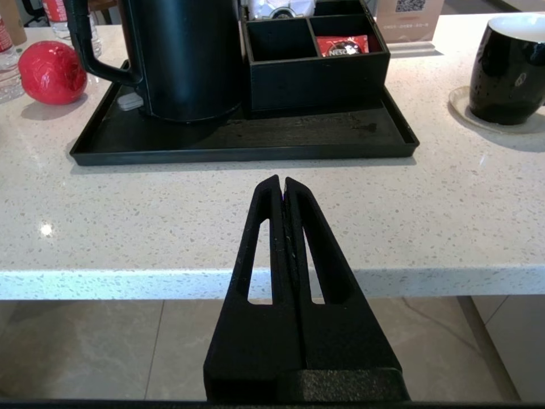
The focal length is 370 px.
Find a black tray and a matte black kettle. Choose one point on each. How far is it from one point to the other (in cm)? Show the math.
Black tray: at (125, 138), depth ~ 42.2 cm
Matte black kettle: at (183, 74), depth ~ 39.9 cm
Offset across the image ~ 9.6 cm
Depth offset = 42.2 - 39.9 = 2.3 cm
Distance = sqrt(offset across the image**2 + depth offset**2) = sqrt(9.6**2 + 2.3**2) = 9.9 cm
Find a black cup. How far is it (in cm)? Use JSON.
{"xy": [533, 44], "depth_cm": 34.8}
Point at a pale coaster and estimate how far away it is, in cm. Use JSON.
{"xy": [543, 121], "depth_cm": 42.1}
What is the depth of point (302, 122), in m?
0.434
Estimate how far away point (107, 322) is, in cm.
118.4
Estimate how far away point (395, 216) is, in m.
0.325
